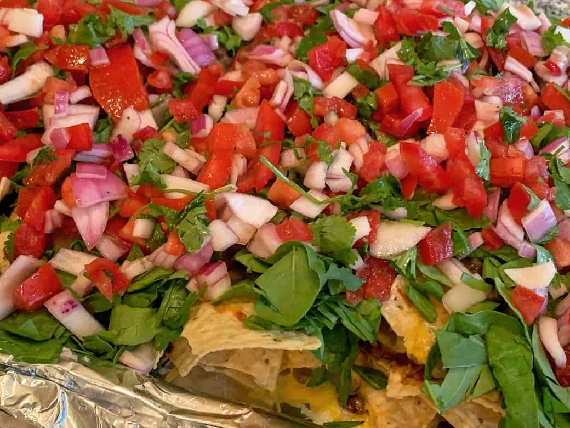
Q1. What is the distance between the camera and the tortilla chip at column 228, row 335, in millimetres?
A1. 345 millimetres

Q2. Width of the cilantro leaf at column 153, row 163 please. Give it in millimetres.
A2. 18 millimetres

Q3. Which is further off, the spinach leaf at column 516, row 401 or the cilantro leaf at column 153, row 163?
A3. the cilantro leaf

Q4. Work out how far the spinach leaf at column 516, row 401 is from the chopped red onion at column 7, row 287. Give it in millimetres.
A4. 190 millimetres

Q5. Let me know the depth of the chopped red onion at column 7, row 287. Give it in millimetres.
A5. 362 millimetres

